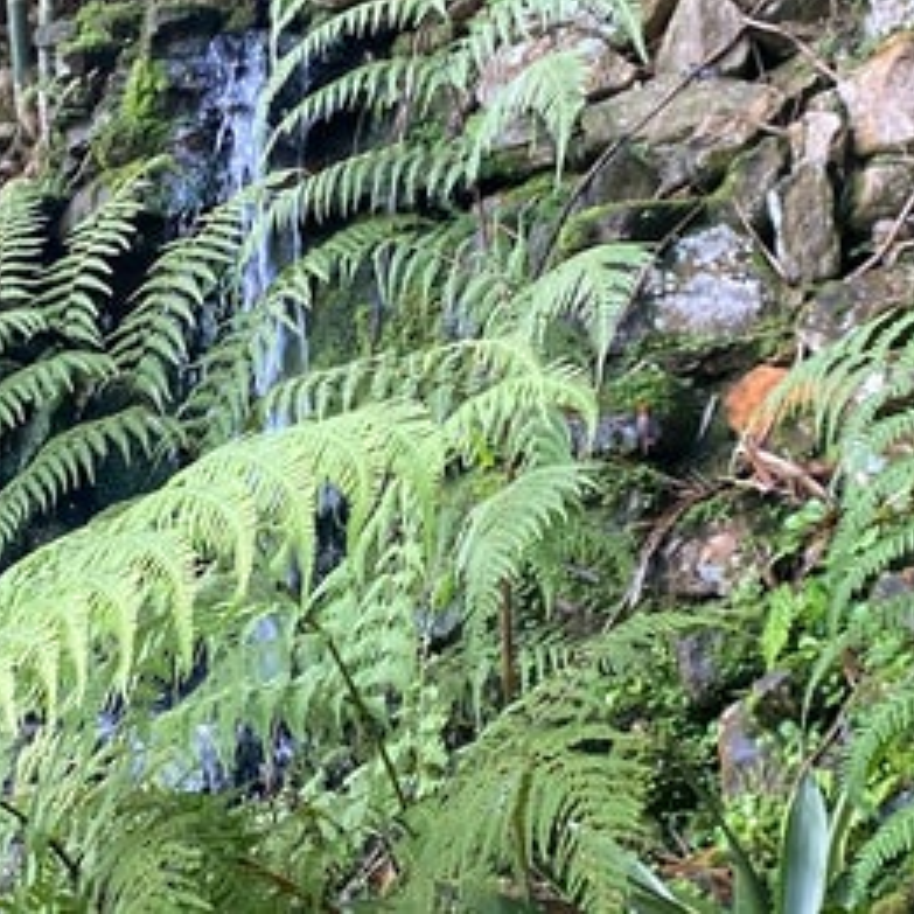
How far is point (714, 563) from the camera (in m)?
2.363
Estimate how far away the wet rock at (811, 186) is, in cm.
260.9
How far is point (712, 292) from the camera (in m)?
2.699
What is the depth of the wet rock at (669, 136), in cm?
283.2
